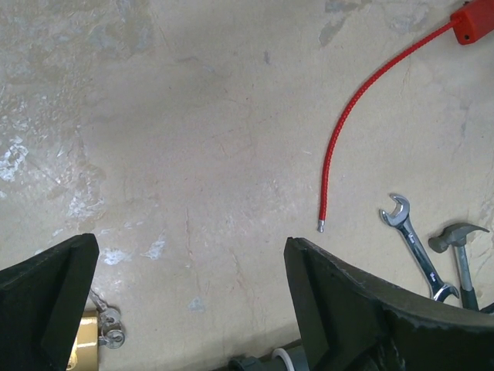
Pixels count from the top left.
[INFO] gripper tip distance to the red lock: 0.36 m
